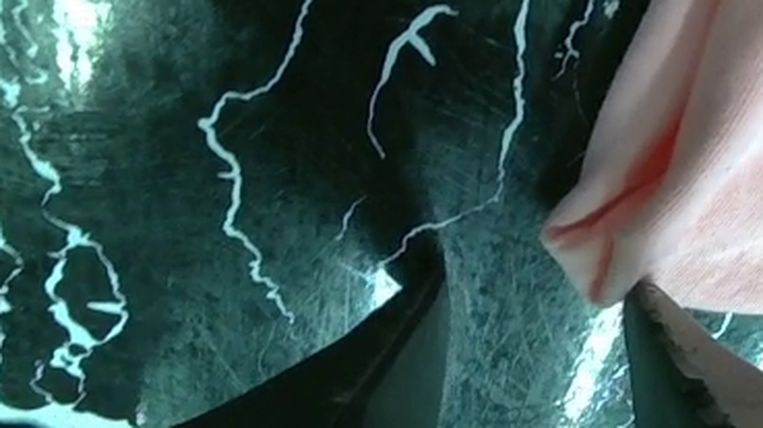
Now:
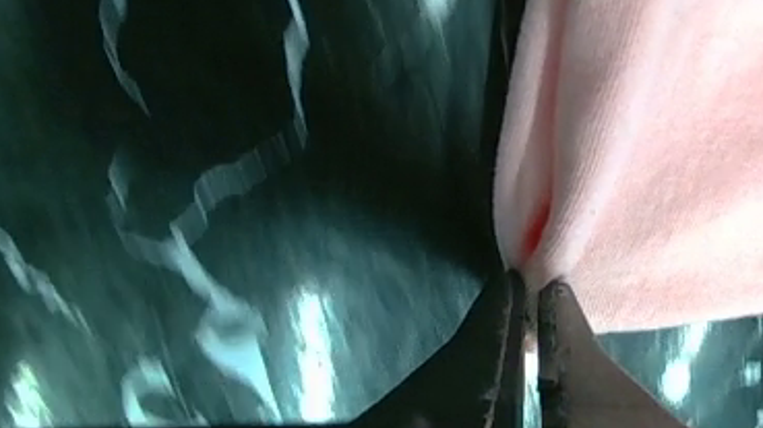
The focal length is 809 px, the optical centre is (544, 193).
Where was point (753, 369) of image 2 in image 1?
out of view
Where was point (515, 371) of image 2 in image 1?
on the gripper
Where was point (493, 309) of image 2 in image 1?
on the gripper
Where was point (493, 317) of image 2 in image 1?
on the gripper
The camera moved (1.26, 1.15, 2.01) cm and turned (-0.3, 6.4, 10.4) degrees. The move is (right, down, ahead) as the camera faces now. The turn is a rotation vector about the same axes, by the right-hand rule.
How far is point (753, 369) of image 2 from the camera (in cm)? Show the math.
In image 1: out of view, so can't triangulate
Estimated depth ≈ 21.8 cm
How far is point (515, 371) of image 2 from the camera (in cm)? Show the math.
In image 1: it moves with the camera, so can't triangulate
Estimated depth ≈ 10.1 cm
